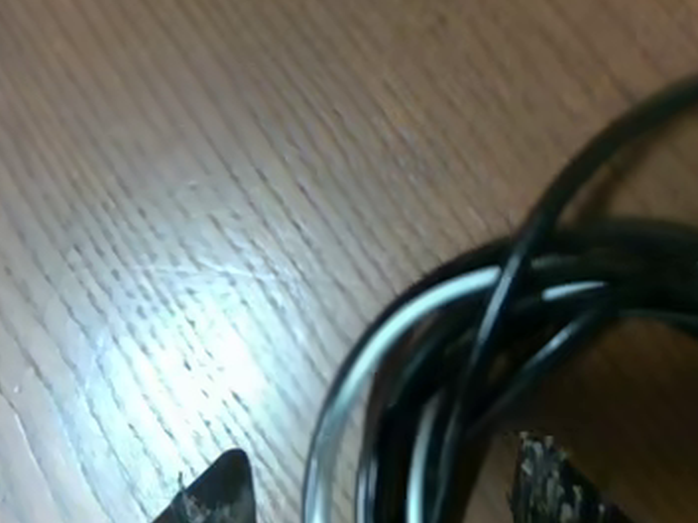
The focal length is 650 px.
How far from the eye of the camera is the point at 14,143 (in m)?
0.152

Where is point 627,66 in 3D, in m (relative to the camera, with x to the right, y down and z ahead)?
(0.052, -0.036, 0.119)

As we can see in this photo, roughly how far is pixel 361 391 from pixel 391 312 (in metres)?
0.018

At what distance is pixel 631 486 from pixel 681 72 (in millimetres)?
78

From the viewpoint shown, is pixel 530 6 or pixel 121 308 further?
pixel 121 308

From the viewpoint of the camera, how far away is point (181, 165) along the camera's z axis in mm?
142

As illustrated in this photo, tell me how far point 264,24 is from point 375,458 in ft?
0.300

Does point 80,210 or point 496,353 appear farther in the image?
point 80,210

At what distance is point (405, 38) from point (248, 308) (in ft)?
0.211

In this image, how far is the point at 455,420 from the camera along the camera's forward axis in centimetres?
12.0

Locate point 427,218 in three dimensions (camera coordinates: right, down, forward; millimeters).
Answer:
(16, -8, 129)

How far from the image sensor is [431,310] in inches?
4.87

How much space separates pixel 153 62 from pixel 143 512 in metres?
0.101

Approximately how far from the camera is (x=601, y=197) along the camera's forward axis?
0.392ft

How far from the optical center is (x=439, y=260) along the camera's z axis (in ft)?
0.421

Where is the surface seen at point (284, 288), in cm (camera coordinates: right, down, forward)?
(-1.3, 0.6, 13.7)

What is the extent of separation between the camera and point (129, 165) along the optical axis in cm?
14.5

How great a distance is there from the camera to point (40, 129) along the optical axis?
0.150 m

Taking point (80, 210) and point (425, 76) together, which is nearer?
point (425, 76)

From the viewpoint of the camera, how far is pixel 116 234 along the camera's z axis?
14.6 cm

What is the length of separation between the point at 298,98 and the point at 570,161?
0.056 m
